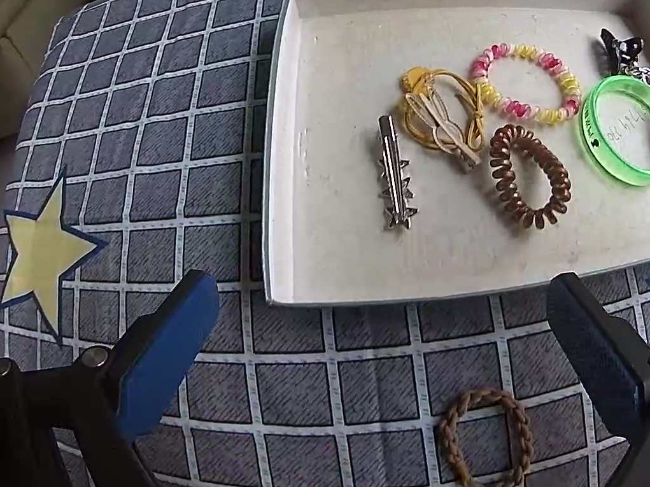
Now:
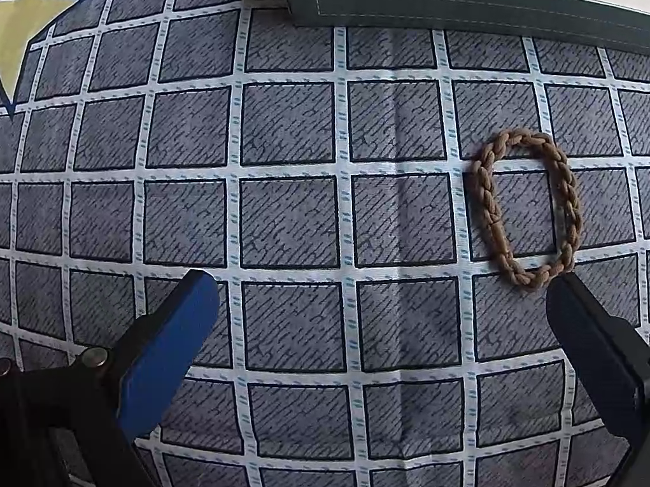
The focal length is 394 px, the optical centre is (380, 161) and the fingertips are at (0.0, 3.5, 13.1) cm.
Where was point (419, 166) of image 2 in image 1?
[398, 425]
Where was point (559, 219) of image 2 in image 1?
[514, 448]
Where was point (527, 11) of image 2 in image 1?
[486, 295]
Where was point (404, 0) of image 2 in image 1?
[375, 307]
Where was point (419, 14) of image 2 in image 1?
[391, 307]
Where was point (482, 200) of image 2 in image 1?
[447, 448]
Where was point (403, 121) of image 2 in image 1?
[384, 392]
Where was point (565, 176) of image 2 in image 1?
[519, 419]
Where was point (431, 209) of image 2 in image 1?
[409, 453]
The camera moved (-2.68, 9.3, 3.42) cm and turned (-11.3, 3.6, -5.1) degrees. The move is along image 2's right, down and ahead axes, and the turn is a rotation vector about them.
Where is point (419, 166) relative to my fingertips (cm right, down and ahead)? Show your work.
Match in image 1: (398, 425)
Lens distortion: too large to triangulate
Depth ≈ 14.9 cm
Right of the camera = (x − centre x) × depth ÷ focal length = (419 − 380) × 14.9 ÷ 394 = 1.5 cm
Down from the camera = (y − centre y) × depth ÷ focal length = (166 − 161) × 14.9 ÷ 394 = 0.2 cm
From the fingertips = (right, down, depth) − fingertips = (1.5, 0.2, 14.9) − (0.0, 3.5, 13.1) = (1.5, -3.3, 1.8) cm
Would closing now pinch that exact spot? no
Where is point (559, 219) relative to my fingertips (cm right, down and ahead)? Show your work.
Match in image 1: (514, 448)
Lens distortion: too large to triangulate
Depth ≈ 14.7 cm
Right of the camera ≈ 7.3 cm
Down from the camera ≈ 2.4 cm
From the fingertips = (right, down, depth) − fingertips = (7.3, 2.4, 14.7) − (0.0, 3.5, 13.1) = (7.3, -1.1, 1.6) cm
Would closing now pinch that exact spot? no
